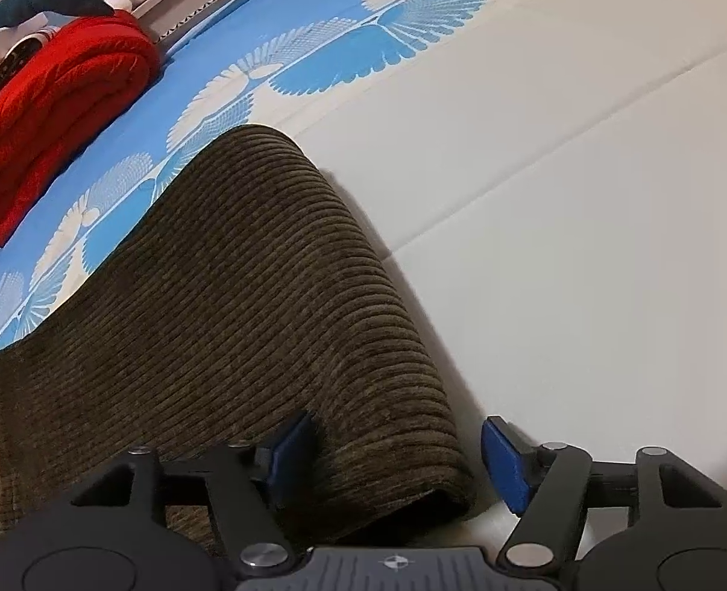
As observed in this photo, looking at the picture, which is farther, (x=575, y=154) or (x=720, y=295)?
(x=575, y=154)

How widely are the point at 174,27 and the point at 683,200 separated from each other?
146.3cm

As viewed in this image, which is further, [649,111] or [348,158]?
[348,158]

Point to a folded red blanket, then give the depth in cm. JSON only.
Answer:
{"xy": [53, 113], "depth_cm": 73.9}

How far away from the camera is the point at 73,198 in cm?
68.7

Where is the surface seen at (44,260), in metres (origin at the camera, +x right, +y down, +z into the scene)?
(-0.520, -0.064, 0.604)

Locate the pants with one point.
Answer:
(257, 300)

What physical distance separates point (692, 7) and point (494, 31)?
208 millimetres

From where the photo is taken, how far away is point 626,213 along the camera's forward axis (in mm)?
207

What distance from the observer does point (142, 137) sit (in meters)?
0.656

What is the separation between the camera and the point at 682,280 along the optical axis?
0.174 metres

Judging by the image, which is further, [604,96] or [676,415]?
[604,96]

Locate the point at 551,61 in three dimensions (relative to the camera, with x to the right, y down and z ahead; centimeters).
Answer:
(15.1, -19.7, 31.6)

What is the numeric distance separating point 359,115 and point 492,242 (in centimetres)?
20.9

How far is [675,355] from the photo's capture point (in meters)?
0.157

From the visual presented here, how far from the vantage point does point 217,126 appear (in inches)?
20.20

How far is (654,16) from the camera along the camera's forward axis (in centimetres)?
29.8

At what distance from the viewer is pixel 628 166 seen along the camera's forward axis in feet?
0.734

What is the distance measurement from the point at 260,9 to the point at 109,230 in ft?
1.920
